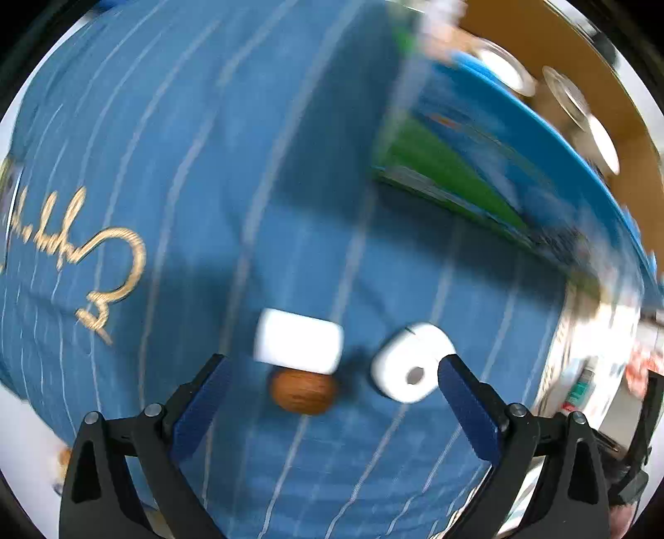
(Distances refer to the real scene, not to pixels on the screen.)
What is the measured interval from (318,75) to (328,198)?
132mm

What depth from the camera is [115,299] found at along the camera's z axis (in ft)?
0.572

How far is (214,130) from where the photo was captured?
0.587ft

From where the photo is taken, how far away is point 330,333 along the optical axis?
15.8 cm

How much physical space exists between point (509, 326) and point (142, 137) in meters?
0.417

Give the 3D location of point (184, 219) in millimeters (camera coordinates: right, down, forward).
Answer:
(-125, -53, 182)

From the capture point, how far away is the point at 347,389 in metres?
0.194

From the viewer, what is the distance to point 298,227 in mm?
189

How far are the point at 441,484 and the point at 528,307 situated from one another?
0.223m

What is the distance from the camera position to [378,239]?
19.3cm

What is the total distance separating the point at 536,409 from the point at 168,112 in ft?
1.754

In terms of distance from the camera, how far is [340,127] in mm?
188

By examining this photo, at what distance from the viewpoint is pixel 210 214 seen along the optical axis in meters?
0.184

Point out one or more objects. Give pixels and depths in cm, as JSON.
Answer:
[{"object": "white block", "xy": [298, 340], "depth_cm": 15.3}, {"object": "brown wooden ball", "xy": [303, 392], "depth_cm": 15.3}, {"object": "blue striped cloth", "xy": [199, 165], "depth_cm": 18.0}]

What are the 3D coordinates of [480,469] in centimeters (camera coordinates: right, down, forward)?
(17.9, 22.7, 20.9)
